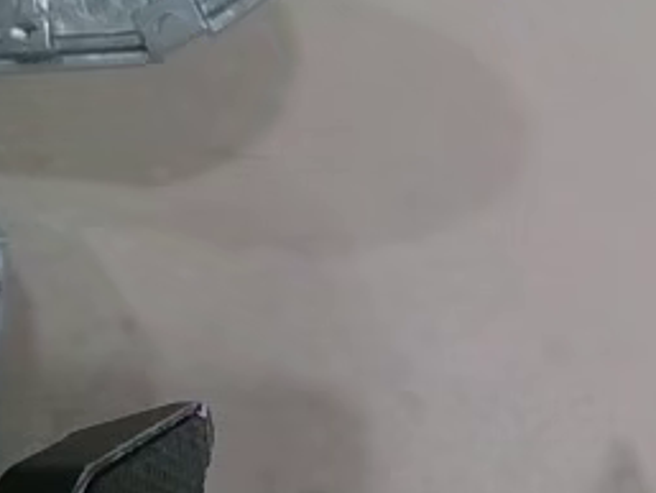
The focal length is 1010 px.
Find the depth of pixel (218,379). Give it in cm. 14.3cm
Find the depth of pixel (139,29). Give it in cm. 12.9cm
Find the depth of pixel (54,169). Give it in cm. 16.6cm
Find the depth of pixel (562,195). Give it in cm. 20.3cm
